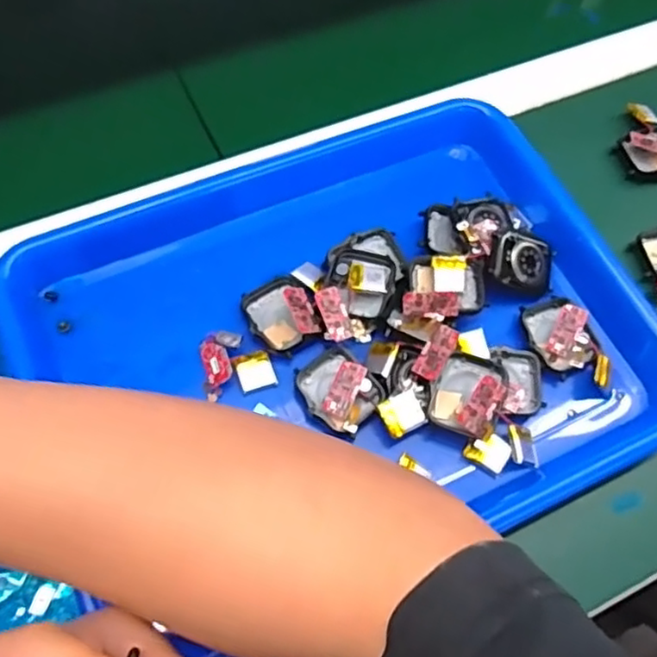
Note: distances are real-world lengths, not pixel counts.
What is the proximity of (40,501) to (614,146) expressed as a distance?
0.43 metres

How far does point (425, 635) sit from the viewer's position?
16.9 cm

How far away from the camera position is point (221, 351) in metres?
0.36

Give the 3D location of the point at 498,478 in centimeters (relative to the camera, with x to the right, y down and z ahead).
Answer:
(9.0, 7.9, 34.3)

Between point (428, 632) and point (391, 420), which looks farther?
point (391, 420)

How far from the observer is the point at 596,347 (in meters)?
0.37

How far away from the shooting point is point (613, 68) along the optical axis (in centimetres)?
48.4

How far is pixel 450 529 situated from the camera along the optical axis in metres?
0.20

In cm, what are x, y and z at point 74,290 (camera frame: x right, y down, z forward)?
(-14.7, -2.2, 37.8)

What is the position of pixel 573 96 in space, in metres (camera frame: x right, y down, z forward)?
(0.180, -0.170, 0.478)

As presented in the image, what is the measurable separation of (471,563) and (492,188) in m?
0.31

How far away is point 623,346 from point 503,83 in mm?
215

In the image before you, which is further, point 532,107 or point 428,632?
point 532,107

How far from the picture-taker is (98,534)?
177 mm

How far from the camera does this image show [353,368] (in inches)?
13.79

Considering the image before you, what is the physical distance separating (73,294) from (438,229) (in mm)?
221

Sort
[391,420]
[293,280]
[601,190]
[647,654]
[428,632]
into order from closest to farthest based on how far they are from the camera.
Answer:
[428,632], [391,420], [293,280], [601,190], [647,654]

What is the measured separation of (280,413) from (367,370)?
0.174 feet

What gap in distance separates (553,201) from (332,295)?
169mm

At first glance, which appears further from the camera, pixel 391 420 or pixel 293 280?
pixel 293 280

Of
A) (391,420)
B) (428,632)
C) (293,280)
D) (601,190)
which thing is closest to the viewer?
(428,632)

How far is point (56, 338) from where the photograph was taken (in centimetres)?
36.2

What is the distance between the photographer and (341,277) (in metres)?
0.37
